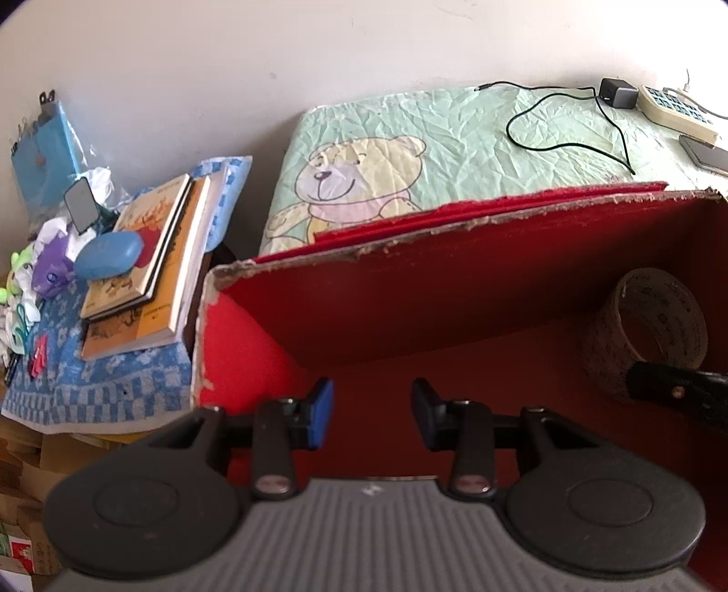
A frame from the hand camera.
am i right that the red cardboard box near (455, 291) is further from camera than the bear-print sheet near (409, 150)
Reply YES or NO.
NO

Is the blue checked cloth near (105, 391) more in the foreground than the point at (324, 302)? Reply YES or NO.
NO

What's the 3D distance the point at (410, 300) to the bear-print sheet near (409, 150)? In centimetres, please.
26.4

